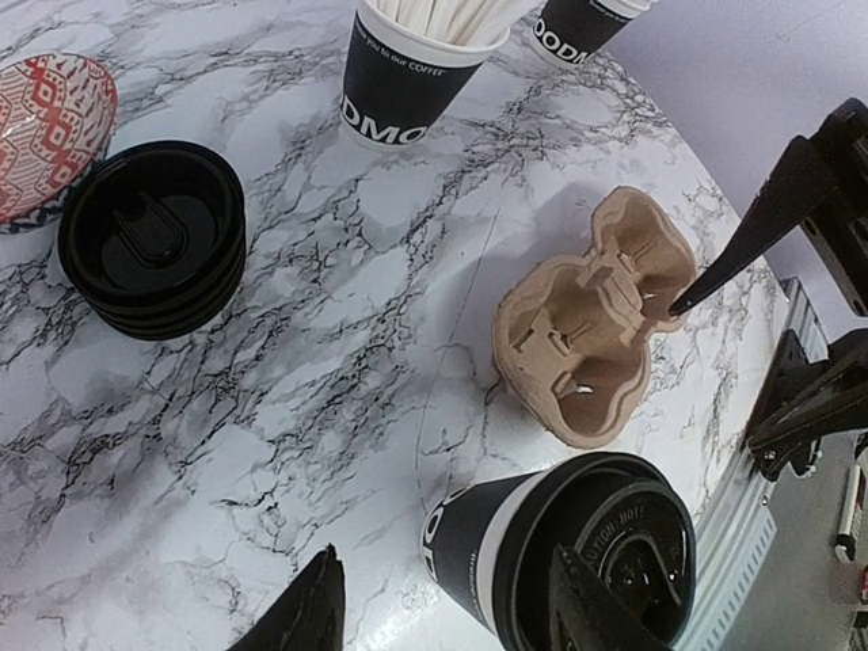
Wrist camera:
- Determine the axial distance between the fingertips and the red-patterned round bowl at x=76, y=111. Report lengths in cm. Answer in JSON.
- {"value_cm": 16.9}
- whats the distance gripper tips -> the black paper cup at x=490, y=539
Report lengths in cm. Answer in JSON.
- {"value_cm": 5.2}
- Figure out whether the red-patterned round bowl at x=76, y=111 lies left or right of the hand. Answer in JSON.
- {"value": "left"}
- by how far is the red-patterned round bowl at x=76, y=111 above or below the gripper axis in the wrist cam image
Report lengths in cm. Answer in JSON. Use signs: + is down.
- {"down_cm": -12.9}
